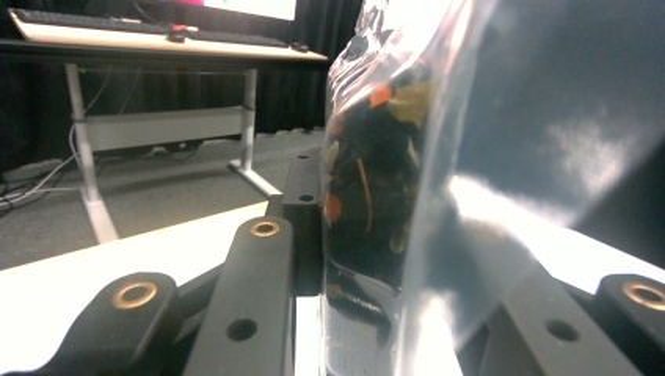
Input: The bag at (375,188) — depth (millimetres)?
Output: Approximately 73 mm.
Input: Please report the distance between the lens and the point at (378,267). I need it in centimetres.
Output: Approximately 7.7 cm.
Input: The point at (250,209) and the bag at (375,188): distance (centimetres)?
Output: Approximately 42.1 cm.
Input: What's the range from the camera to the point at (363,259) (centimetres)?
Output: Approximately 7.8 cm.
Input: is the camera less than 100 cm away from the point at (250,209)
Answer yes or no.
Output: Yes.
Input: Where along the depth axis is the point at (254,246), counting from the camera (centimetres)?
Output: Approximately 7.2 cm.
